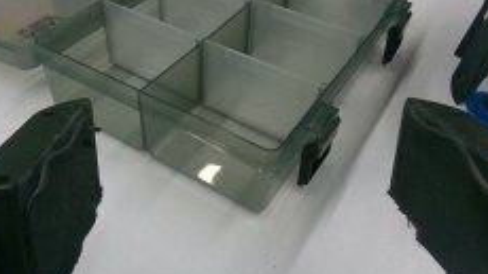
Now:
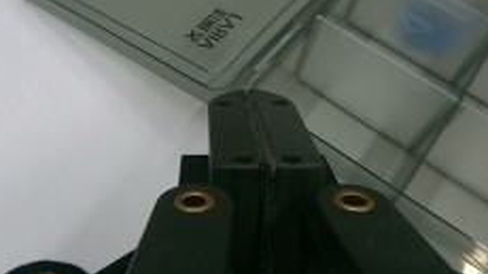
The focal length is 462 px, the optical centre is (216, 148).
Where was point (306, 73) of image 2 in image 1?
[118, 58]
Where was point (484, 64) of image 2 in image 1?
[254, 35]
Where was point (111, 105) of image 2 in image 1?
out of view
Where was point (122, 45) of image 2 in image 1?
out of view
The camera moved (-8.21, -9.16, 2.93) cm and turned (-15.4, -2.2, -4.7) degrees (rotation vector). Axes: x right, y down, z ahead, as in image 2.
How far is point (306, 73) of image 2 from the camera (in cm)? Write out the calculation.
Same point in image 1: (118, 58)
Lens distortion: small
With the camera's turn undone = (118, 58) rotated by (15.4, 2.2, 4.7) degrees = (142, -88)
Shift in x = 142 - 306 = -164 px
Pixels from centre = 142 - 216 = -74 px
Depth = (focal length * move right - pixels from centre * move ahead) / shift = (462 * (-8.21) - (-74) * 2.93) / (-164) = (-3793.02 - (-216.82)) / (-164) = -3576.2 / (-164) = 21.8 cm
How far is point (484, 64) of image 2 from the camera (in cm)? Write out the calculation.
Same point in image 1: (254, 35)
Lens distortion: small
With the camera's turn undone = (254, 35) rotated by (15.4, 2.2, 4.7) degrees = (293, -105)
Shift in x = 293 - 484 = -191 px
Pixels from centre = 293 - 216 = 77 px
Depth = (focal length * move right - pixels from centre * move ahead) / shift = (462 * (-8.21) - 77 * 2.93) / (-191) = (-3793.02 - 225.61) / (-191) = -4018.63 / (-191) = 21.0 cm
